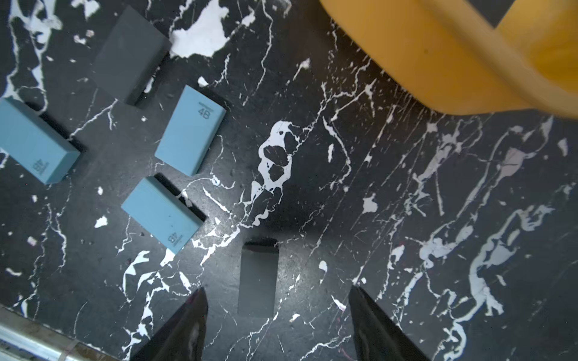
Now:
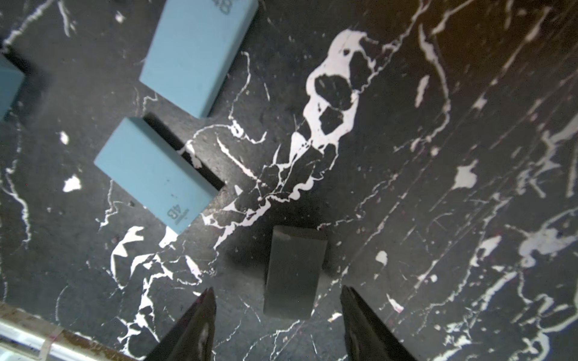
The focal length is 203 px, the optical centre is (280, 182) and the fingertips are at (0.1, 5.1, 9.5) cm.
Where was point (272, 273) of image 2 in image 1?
[243, 282]
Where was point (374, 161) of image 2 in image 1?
[307, 197]
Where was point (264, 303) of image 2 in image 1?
[238, 307]
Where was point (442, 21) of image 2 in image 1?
[335, 114]
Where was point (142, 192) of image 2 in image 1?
[151, 224]
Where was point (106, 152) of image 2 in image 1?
[130, 199]
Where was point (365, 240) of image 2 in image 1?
[309, 253]
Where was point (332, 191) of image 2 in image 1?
[282, 219]
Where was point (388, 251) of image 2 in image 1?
[327, 261]
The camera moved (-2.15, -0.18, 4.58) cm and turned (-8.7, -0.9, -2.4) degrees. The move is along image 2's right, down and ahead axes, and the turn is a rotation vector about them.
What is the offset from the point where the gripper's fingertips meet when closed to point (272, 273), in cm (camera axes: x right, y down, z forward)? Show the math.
Same point in image 1: (243, 282)
Lens distortion: small, but non-square pixels can throw off triangulation
Estimated depth ≈ 9.6 cm
Right of the camera ≈ -0.4 cm
Down from the camera ≈ 4.0 cm
From the fingertips = (right, down, depth) - fingertips = (-0.4, 4.0, 9.6) - (0.1, 5.1, 9.5) = (-0.5, -1.1, 0.1) cm
If I closed now, would that point be between the fingertips? maybe
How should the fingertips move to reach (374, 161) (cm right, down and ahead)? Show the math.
Same point in image 1: (307, 197)
Lens distortion: small
Corrected for the turn = (307, 197) rotated by (8.7, 0.9, 2.4) degrees = (310, 167)
Disparity in x = 310 - 374 = -64 px
Pixels from centre = 310 - 280 = 30 px
Depth = (focal length · move right - pixels from centre · move ahead) / disparity = (203 · (-2.15) - 30 · 4.58) / (-64) = (-436.45 - 137.4) / (-64) = -573.85 / (-64) = 9.0 cm
Right of the camera = (x - centre x) · depth / focal length = (374 - 280) · 9.0 / 203 = 4.2 cm
Down from the camera = (y - centre y) · depth / focal length = (161 - 182) · 9.0 / 203 = -0.9 cm
From the fingertips = (right, down, depth) - fingertips = (4.2, -0.9, 9.0) - (0.1, 5.1, 9.5) = (4.1, -6.0, -0.5) cm
If I closed now, would that point be between the fingertips? no
